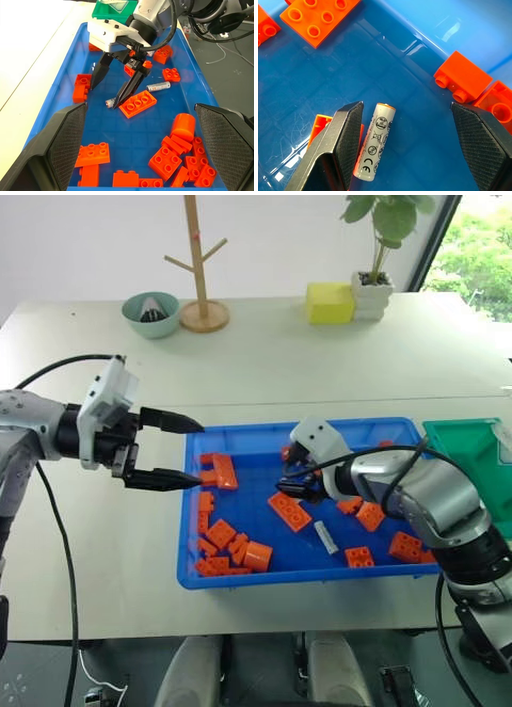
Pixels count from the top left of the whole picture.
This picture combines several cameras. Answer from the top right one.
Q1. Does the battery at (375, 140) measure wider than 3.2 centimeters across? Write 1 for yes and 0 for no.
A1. 0

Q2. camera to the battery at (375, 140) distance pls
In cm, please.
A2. It's 10 centimeters away.

